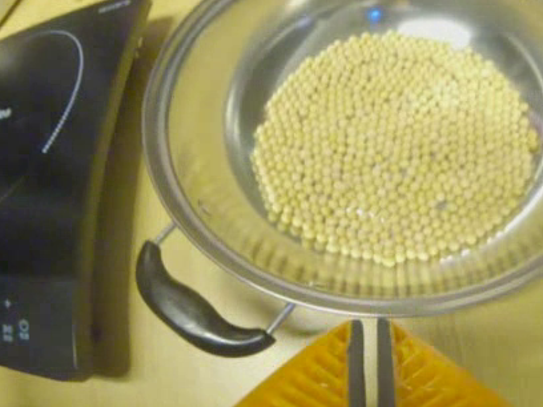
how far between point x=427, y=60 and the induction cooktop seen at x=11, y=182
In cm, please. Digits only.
33
